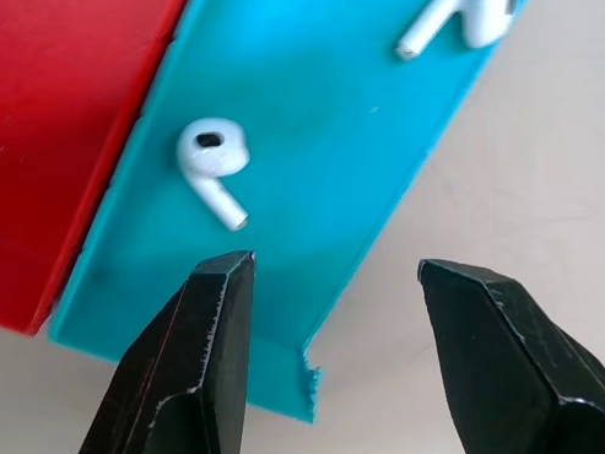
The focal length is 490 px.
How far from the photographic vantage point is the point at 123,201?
0.401 ft

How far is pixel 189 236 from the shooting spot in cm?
12.9

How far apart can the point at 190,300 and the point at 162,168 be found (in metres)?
0.056

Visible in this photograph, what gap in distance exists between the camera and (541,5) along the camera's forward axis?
0.403ft

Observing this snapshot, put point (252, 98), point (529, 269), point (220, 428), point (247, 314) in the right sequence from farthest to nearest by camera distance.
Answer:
point (529, 269) > point (252, 98) > point (247, 314) > point (220, 428)

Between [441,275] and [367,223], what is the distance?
42 millimetres

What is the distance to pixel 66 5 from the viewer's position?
0.348 feet

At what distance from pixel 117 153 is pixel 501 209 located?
107 mm

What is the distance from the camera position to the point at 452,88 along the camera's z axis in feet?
0.415

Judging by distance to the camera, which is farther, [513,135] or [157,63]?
[513,135]

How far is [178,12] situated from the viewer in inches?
4.14

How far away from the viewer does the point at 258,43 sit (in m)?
0.116

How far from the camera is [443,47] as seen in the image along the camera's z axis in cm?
12.2

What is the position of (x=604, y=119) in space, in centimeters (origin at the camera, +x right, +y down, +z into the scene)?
(8.8, -3.1, 14.0)

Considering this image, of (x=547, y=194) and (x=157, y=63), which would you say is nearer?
(x=157, y=63)

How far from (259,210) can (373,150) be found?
1.35 inches

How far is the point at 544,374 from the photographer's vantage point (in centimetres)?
6.3

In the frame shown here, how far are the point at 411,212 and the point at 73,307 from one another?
92 mm

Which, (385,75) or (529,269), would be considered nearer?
(385,75)

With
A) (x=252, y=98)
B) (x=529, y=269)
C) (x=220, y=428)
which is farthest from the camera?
(x=529, y=269)

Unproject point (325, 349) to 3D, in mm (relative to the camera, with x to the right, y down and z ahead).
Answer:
(7, 37, 145)

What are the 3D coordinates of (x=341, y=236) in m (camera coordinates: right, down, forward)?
(0.011, 0.003, 0.137)

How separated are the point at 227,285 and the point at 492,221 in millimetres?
96
